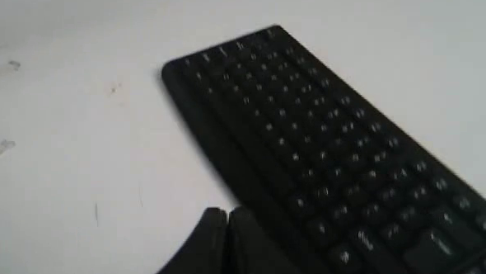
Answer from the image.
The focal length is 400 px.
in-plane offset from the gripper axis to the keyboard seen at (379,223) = 0.105 m right, 0.071 m down
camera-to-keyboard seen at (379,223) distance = 0.273 m
